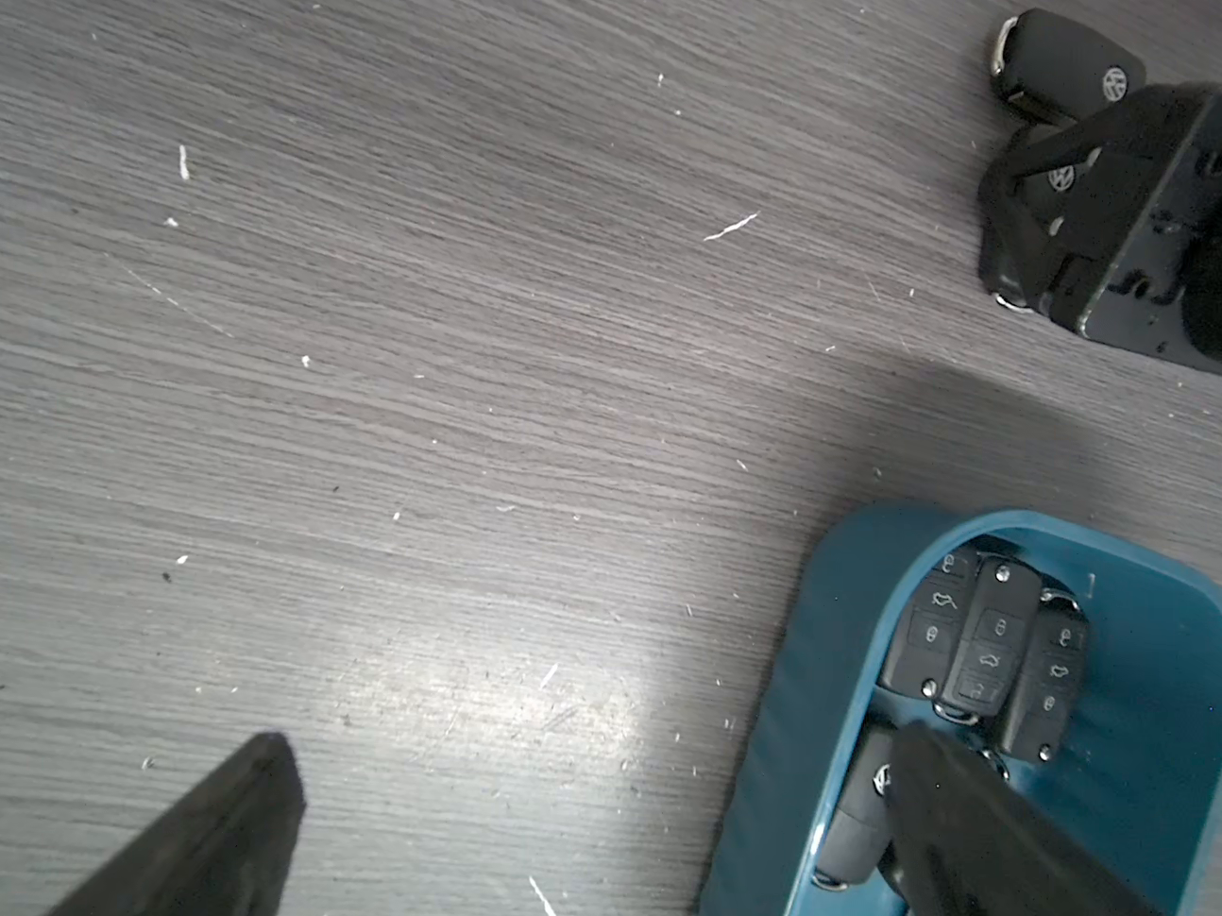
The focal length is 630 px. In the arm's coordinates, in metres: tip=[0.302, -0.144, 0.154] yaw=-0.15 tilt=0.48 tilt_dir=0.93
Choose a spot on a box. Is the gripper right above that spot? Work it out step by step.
Box: pixel (794, 751)
Where the gripper would land: (490, 544)
Error right in the image ≈ 0.099 m
Error up in the image ≈ -0.064 m
Image right, in the arm's axes = (cos(yaw), sin(yaw)) = (cos(-0.15), sin(-0.15)) = (0.989, -0.149)
Image up, in the arm's axes = (-sin(yaw), cos(yaw)) = (0.149, 0.989)
Move = error right × image right + error up × image up = 0.099 × (0.989, -0.149) + (-0.064) × (0.149, 0.989) = (0.088, -0.078) m
New position = tip + move = (0.302, -0.144) + (0.088, -0.078) = (0.390, -0.222) m
Length of the move = √(0.088² + (-0.078)²) = 0.118 m
Lined up (within 0.02 m)? 0.118 ≥ 0.02, so no
